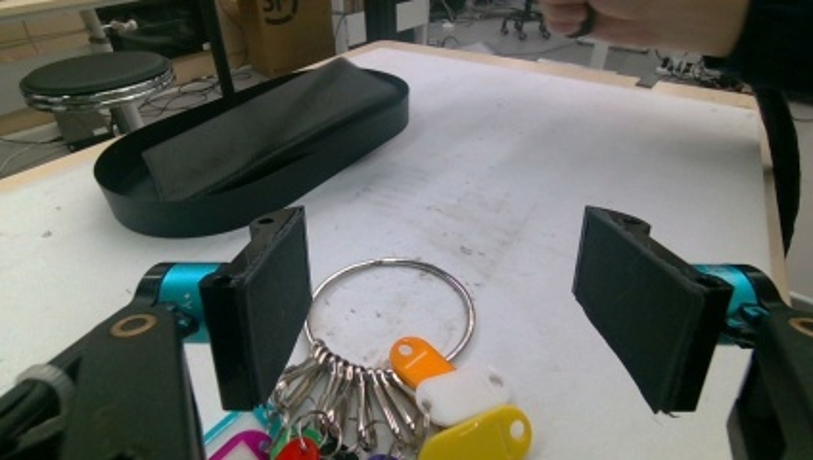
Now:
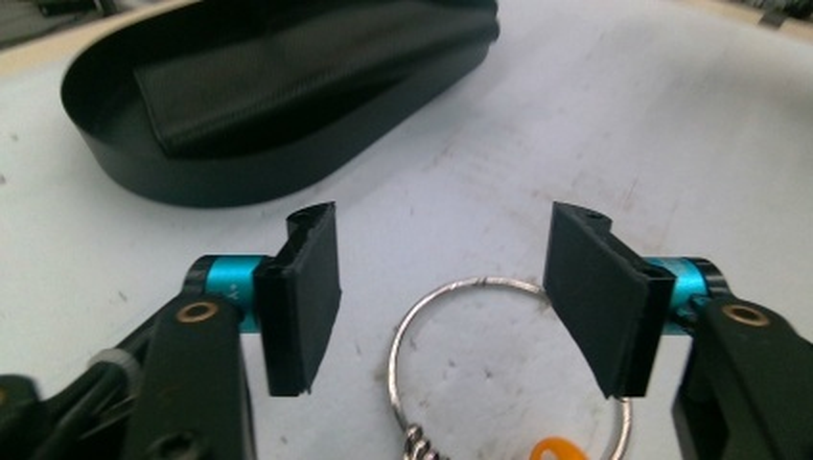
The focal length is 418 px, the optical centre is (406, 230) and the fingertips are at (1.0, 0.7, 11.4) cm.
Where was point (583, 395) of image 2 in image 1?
[444, 321]
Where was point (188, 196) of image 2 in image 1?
[178, 229]
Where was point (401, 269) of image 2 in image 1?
[322, 260]
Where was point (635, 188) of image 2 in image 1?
[506, 198]
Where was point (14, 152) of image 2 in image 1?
[57, 217]
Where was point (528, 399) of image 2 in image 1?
[404, 326]
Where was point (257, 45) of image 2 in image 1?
[231, 127]
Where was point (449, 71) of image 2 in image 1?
[371, 136]
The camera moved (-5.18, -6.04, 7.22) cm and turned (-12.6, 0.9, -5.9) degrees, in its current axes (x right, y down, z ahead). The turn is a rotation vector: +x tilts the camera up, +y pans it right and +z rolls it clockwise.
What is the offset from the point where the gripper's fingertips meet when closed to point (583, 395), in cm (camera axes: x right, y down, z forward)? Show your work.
Same point in image 1: (444, 321)
Lens distortion: small
With the camera's turn undone = (444, 321) rotated by (12.6, -0.9, 5.9) degrees = (432, 231)
Disparity in y = 231 - 395 = -164 px
Pixels from centre = 231 - 230 = 1 px
Depth = (focal length · move down - pixels from centre · move ahead) / disparity = (418 · (-6.04) - 1 · 7.22) / (-164) = (-2524.72 - 7.22) / (-164) = -2531.94 / (-164) = 15.4 cm
Right of the camera = (x - centre x) · depth / focal length = (583 - 406) · 15.4 / 418 = 6.5 cm
Down from the camera = (y - centre y) · depth / focal length = (395 - 230) · 15.4 / 418 = 6.1 cm
From the fingertips = (right, down, depth) - fingertips = (6.5, 6.1, 15.4) - (1.0, 0.7, 11.4) = (5.5, 5.4, 4.0) cm
Between the fingers? no
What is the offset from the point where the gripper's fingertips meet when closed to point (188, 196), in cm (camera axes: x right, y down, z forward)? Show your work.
Same point in image 1: (178, 229)
Lens distortion: small
With the camera's turn undone = (178, 229) rotated by (12.6, -0.9, 5.9) degrees = (168, 110)
Disparity in y = 110 - 196 = -86 px
Pixels from centre = 110 - 230 = -120 px
Depth = (focal length · move down - pixels from centre · move ahead) / disparity = (418 · (-6.04) - (-120) · 7.22) / (-86) = (-2524.72 - (-866.4)) / (-86) = -1658.32 / (-86) = 19.3 cm
Right of the camera = (x - centre x) · depth / focal length = (188 - 406) · 19.3 / 418 = -10.1 cm
Down from the camera = (y - centre y) · depth / focal length = (196 - 230) · 19.3 / 418 = -1.6 cm
From the fingertips = (right, down, depth) - fingertips = (-10.1, -1.6, 19.3) - (1.0, 0.7, 11.4) = (-11.1, -2.3, 7.9) cm
Between the fingers? no
